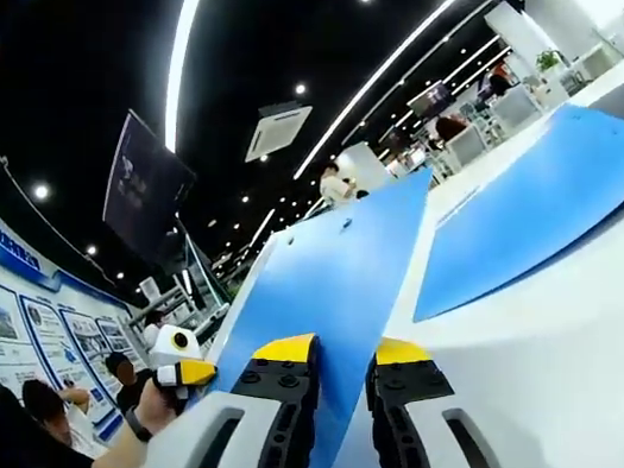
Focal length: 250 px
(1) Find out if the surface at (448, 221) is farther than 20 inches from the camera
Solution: No
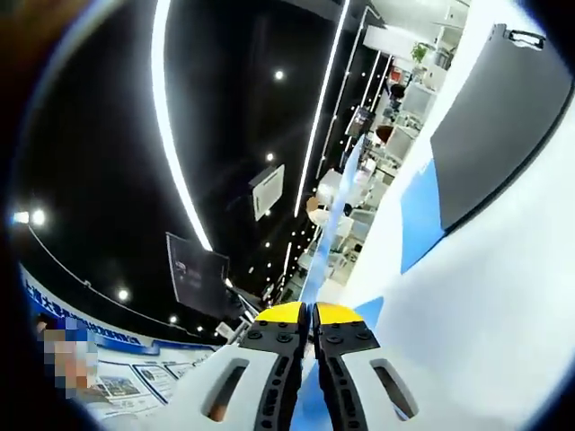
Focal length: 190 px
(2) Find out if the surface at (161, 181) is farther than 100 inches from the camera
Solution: No
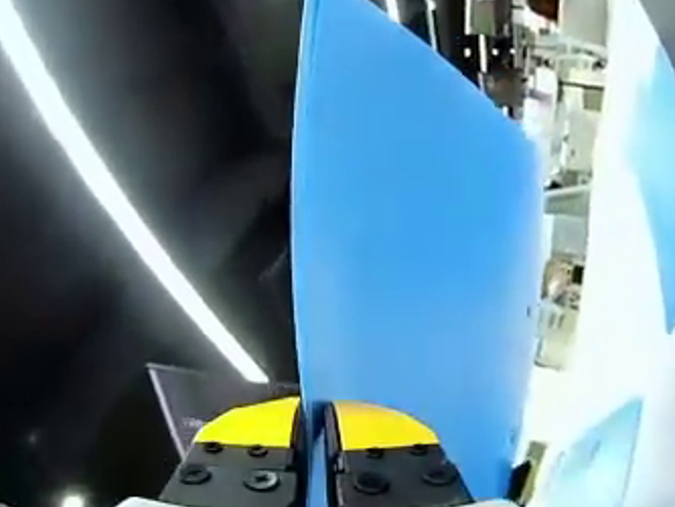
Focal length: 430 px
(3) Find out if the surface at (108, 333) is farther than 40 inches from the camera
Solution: Yes
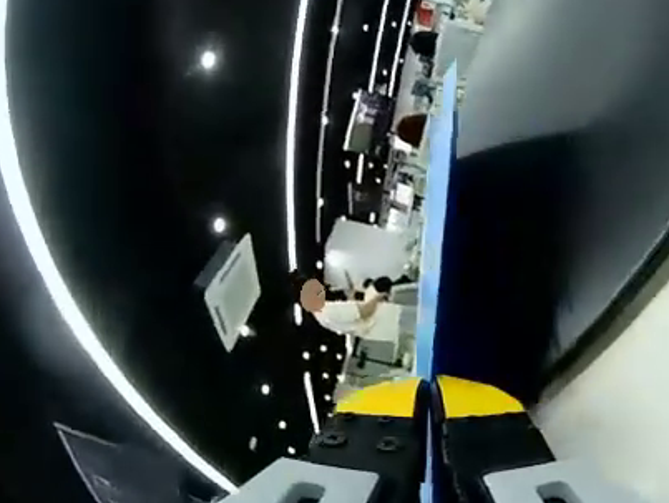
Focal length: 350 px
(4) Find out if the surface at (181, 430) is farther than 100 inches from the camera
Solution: Yes
